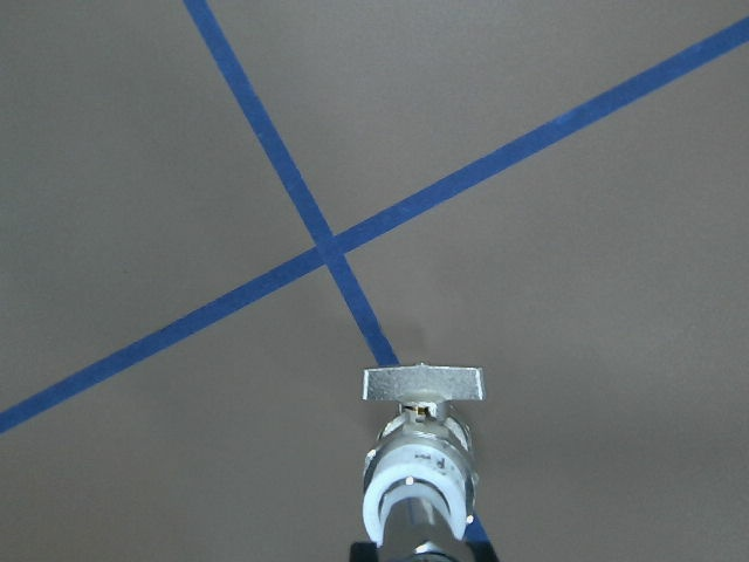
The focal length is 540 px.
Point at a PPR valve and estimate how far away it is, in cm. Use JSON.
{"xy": [419, 463], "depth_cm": 18.9}
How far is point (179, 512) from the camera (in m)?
0.281
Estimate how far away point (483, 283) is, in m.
0.260
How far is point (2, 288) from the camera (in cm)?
28.2
